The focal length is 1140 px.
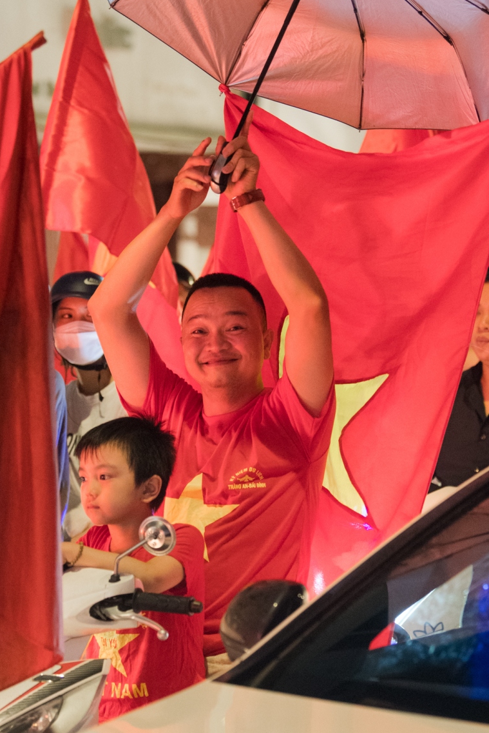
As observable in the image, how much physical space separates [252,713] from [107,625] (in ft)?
2.29

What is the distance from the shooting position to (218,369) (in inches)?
125

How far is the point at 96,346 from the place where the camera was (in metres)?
4.73

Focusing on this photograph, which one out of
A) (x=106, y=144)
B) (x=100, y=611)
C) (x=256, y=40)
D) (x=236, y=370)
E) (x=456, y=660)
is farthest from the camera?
(x=106, y=144)

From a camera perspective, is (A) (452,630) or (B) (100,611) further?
(B) (100,611)

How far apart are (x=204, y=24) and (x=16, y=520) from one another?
75.6 inches

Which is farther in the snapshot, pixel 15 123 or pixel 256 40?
pixel 256 40

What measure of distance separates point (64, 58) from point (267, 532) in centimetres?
281

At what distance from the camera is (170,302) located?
484 centimetres

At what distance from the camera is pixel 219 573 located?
299cm

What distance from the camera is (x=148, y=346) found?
331 centimetres

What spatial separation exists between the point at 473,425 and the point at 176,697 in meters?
2.36

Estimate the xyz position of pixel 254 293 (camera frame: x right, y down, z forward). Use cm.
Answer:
(3, -21, 330)

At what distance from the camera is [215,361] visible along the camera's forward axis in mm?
3187

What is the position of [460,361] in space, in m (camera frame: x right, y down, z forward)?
(0.69, -0.02, 3.68)

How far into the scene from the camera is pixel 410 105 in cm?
395

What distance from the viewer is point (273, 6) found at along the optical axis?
12.3 ft

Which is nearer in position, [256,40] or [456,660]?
[456,660]

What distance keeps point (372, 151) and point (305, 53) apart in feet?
4.00

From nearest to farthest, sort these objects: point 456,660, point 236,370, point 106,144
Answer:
point 456,660 < point 236,370 < point 106,144

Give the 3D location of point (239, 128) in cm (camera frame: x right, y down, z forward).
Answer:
(-2, -69, 332)

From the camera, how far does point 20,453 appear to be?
2681mm

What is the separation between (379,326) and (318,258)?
0.33m
